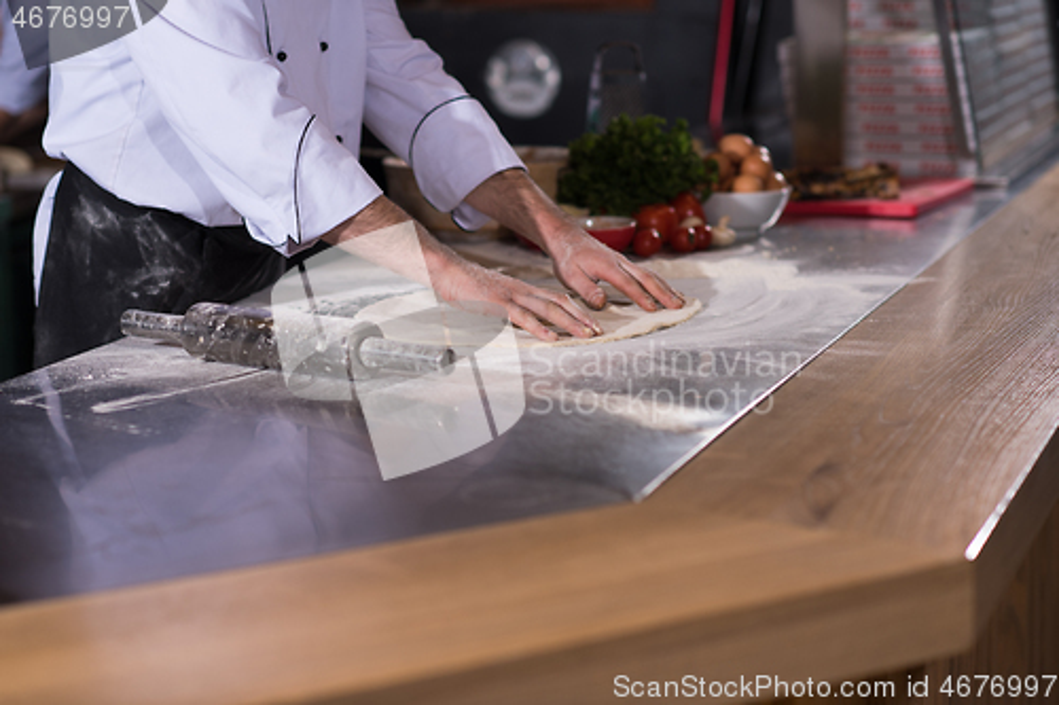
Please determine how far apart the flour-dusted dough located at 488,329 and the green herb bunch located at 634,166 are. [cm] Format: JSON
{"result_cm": 65.7}
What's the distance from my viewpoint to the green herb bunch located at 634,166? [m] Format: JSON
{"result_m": 2.428}
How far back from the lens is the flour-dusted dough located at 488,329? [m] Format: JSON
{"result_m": 1.862}
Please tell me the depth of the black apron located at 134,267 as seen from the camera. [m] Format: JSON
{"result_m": 2.054}
